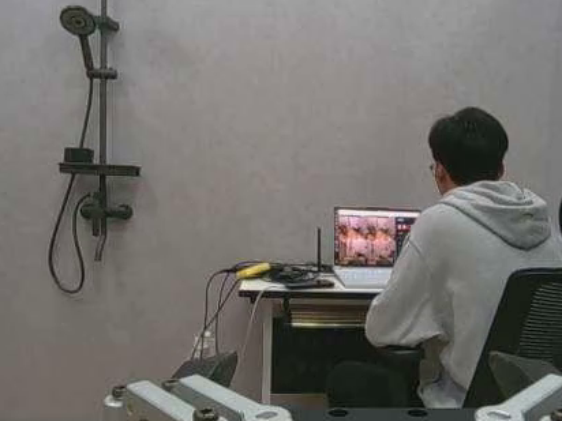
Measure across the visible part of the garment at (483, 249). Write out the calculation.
True size ≈ 43.7 cm
Edges: (415, 345), (528, 189)
Apparent size = sqrt((528 - 415)^2 + (345 - 189)^2) = 193 px
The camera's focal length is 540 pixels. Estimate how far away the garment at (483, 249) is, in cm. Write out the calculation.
Depth = focal length * true size / apparent size = 540 * 43.7 / 193 = 122.3 cm
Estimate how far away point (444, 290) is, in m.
1.172
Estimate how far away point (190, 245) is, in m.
2.139
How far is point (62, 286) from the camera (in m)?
2.106
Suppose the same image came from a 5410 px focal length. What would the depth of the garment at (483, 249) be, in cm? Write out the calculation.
Depth = focal length * true size / apparent size = 5410 * 43.7 / 193 = 1225.0 cm
